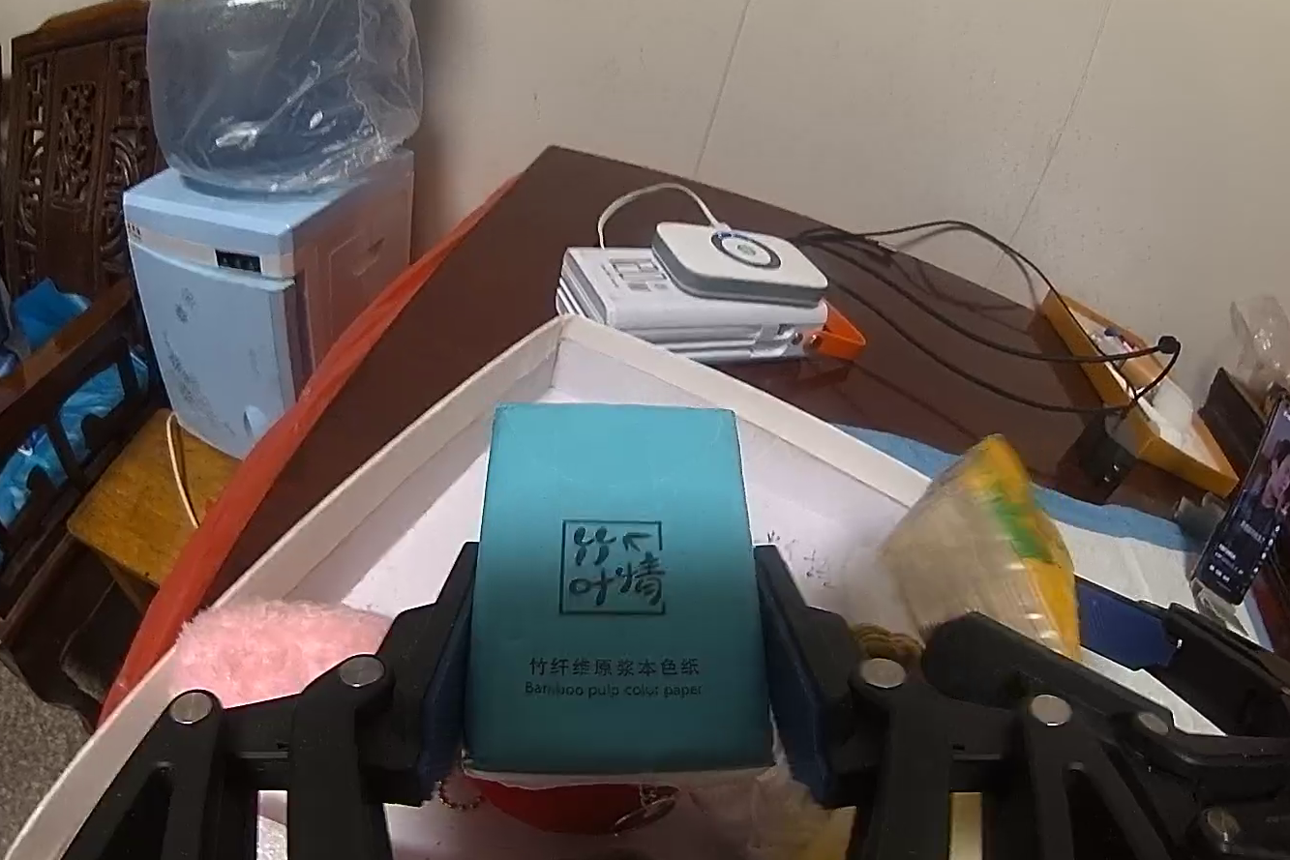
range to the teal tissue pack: 90 mm
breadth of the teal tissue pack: 48 mm
